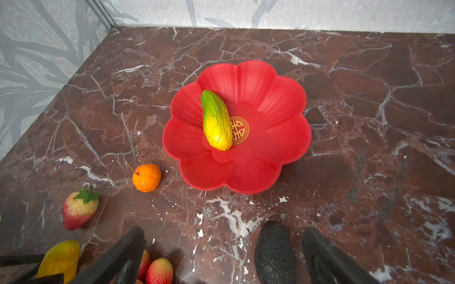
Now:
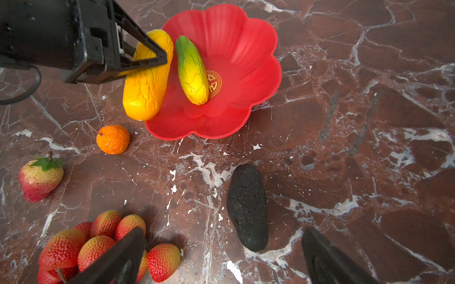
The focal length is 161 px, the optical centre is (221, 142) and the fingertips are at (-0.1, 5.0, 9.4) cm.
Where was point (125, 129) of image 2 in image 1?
[158, 168]
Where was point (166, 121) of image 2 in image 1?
[198, 167]
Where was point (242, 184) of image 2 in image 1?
[272, 245]
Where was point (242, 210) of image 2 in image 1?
[273, 274]
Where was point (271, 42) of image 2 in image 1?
[300, 102]
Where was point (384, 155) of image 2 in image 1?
[417, 225]
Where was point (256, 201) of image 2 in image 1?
[287, 267]
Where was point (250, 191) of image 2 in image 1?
[280, 255]
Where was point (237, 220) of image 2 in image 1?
[267, 283]
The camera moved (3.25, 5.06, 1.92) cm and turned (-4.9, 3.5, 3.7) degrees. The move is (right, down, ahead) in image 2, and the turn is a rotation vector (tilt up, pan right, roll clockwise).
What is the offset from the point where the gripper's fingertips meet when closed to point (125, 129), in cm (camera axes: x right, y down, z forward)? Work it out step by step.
Same point in image 1: (158, 168)
Lens distortion: small, but non-square pixels can throw off triangulation
Estimated depth ≈ 28.3 cm
Right of the camera ≈ -17.0 cm
Down from the camera ≈ -2.1 cm
From the fingertips = (right, down, depth) - fingertips = (-17.0, -2.1, 28.3) - (-0.1, 5.0, 9.4) = (-16.9, -7.1, 18.9) cm
If I closed now, would that point be between the fingertips? no
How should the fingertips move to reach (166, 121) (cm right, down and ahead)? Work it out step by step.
Same point in image 1: (198, 167)
Lens distortion: small, but non-square pixels can throw off triangulation
Estimated depth ≈ 26.1 cm
Right of the camera ≈ -8.9 cm
Down from the camera ≈ -3.1 cm
From the fingertips = (right, down, depth) - fingertips = (-8.9, -3.1, 26.1) - (-0.1, 5.0, 9.4) = (-8.8, -8.1, 16.7) cm
If I closed now, would that point be between the fingertips? no
